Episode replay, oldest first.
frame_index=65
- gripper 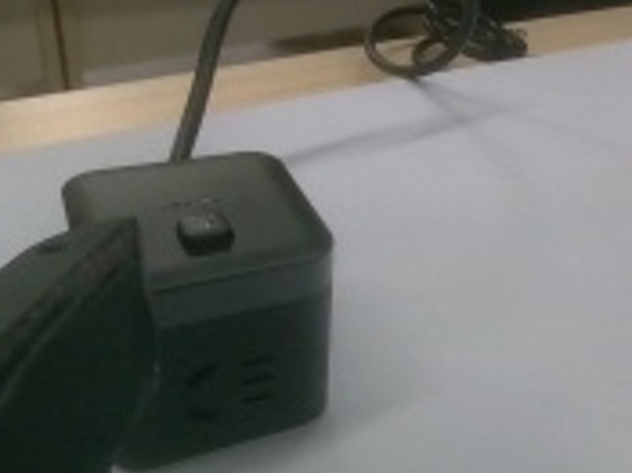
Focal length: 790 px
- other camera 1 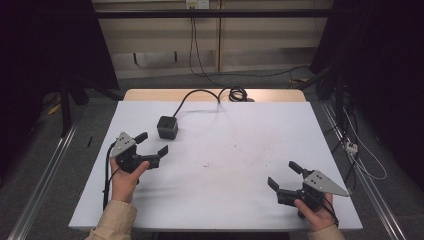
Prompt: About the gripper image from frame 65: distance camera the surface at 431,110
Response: 15.7 inches

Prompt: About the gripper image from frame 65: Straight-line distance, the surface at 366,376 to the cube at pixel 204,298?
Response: 2.8 inches

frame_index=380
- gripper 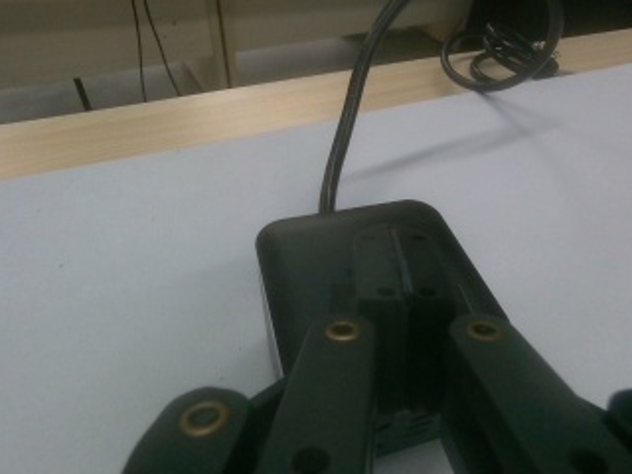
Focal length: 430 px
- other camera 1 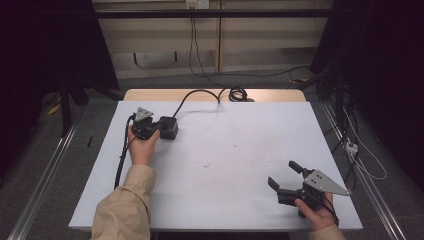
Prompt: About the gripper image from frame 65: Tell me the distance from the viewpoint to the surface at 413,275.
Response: 11.1 inches

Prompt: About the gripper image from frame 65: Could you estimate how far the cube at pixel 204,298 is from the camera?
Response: 7.4 inches

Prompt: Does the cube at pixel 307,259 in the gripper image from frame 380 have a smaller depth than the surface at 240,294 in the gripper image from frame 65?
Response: yes

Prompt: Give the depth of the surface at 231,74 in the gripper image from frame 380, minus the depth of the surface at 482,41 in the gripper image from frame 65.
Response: 34.4 inches

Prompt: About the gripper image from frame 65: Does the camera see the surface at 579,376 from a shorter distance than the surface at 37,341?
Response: no

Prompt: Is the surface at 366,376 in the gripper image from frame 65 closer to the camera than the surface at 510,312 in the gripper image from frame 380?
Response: no

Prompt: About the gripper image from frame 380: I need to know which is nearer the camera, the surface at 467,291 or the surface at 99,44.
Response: the surface at 467,291

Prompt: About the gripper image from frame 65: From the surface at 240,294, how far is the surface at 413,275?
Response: 4.2 inches

